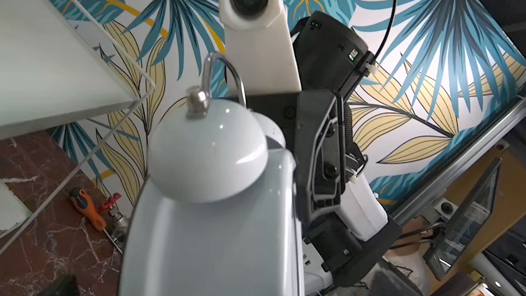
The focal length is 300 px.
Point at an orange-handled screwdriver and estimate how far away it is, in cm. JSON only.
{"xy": [79, 200], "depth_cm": 62.9}
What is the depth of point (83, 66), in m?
0.265
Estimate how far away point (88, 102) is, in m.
0.225
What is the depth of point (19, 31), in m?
0.213
